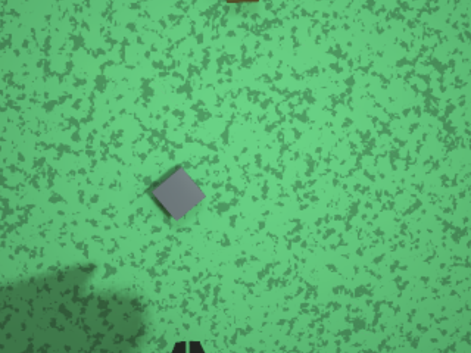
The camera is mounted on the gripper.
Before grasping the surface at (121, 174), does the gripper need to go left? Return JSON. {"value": true}
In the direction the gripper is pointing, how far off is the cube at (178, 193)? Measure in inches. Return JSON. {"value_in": 8.4}
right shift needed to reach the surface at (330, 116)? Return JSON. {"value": true}
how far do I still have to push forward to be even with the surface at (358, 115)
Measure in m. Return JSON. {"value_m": 0.254}
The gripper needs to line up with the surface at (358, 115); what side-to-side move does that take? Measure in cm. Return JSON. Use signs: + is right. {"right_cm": 18.0}
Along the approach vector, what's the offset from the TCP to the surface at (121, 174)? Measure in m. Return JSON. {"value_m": 0.248}
